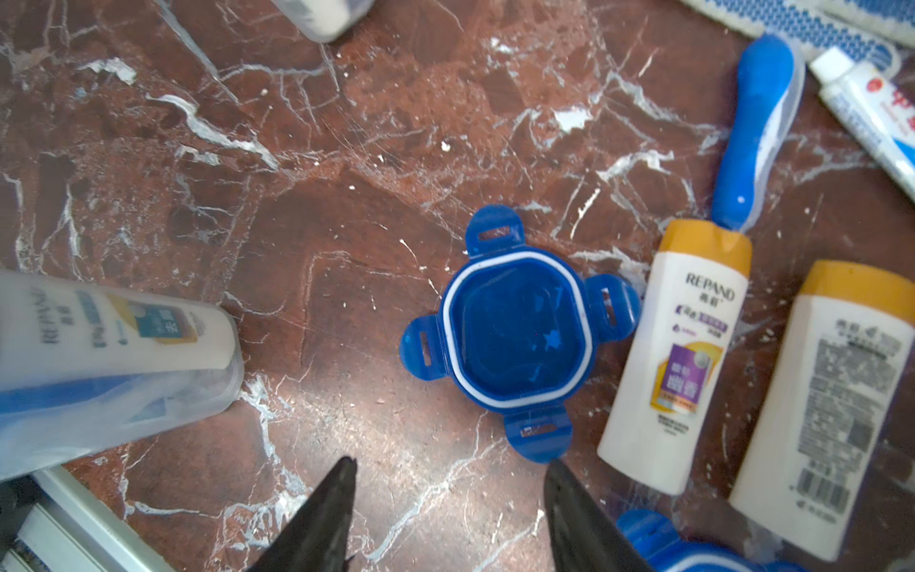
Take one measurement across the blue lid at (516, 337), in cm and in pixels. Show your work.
True size ≈ 8.6 cm
Edge pixels: (477, 404), (562, 260)
Size in pixels = √((562 - 477)² + (404 - 260)²) = 167 px
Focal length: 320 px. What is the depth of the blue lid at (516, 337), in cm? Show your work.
Distance from the camera = focal length × true size / size in pixels = 320 × 8.6 / 167 = 16.5 cm
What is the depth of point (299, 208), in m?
0.212
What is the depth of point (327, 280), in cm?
20.2
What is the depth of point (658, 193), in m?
0.183
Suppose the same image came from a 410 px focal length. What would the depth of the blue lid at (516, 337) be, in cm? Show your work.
Distance from the camera = focal length × true size / size in pixels = 410 × 8.6 / 167 = 21.1 cm
